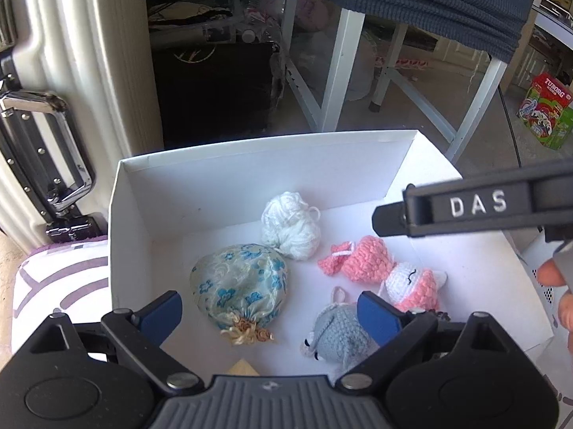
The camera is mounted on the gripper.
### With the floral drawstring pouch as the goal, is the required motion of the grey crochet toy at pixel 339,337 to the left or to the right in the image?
Left.

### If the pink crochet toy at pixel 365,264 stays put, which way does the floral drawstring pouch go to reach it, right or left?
Right.

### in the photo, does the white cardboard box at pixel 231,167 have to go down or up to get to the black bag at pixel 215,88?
Up.

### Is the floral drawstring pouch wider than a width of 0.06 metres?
Yes.

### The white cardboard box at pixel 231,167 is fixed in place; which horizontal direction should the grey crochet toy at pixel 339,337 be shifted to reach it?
Left.

